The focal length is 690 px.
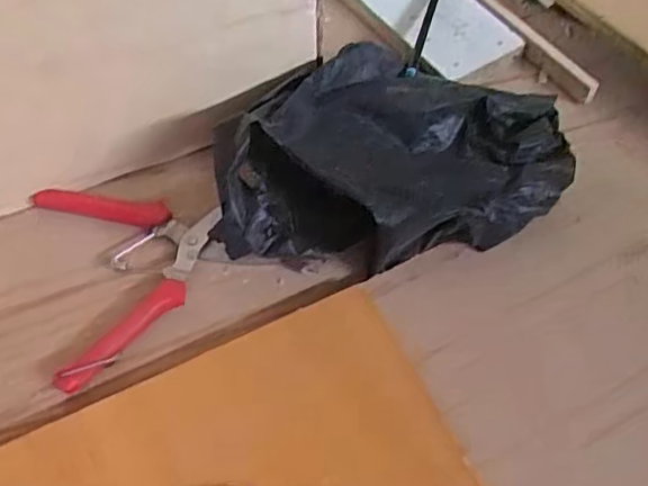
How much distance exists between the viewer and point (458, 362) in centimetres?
42.3

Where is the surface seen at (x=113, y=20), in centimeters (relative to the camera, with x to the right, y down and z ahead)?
(-12.7, -13.4, 41.4)

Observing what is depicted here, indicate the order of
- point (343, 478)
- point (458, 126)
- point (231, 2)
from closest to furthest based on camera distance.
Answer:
point (343, 478), point (231, 2), point (458, 126)

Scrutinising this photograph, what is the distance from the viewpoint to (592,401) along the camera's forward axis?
409 millimetres

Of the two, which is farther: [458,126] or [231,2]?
[458,126]

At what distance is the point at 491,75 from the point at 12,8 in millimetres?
353

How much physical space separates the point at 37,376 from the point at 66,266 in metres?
0.083

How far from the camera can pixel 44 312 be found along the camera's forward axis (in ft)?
1.528

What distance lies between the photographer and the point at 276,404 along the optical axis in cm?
41.0

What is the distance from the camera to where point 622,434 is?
1.315ft

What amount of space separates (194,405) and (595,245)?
0.283m

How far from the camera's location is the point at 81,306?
1.527 feet

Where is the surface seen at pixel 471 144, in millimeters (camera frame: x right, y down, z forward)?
(103, -68, 477)

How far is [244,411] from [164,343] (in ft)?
0.250

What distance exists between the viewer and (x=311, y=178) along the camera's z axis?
1.371 feet

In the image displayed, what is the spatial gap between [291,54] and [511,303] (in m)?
0.226

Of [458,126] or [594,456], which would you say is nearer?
[594,456]

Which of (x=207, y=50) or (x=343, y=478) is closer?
(x=343, y=478)

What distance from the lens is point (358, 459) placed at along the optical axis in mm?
393

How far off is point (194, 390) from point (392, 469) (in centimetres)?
12.7

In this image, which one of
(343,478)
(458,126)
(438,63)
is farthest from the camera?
(438,63)

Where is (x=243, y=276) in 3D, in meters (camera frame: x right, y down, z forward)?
(-0.056, 0.023, 0.474)

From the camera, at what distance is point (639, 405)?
1.335 ft
